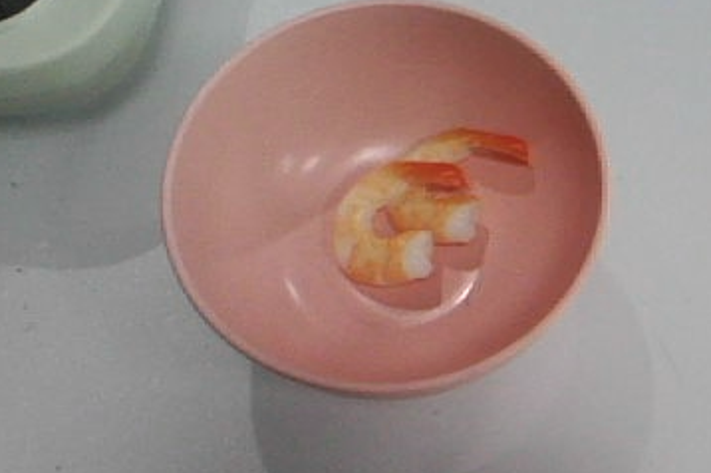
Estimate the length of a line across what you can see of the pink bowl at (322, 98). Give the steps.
True span ≈ 13.2 cm
Opposite edges: (163, 197), (606, 197)
Span in pixels = 606 - 163 = 443 px
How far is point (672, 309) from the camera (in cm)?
34.0
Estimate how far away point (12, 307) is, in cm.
34.3
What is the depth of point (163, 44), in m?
0.384
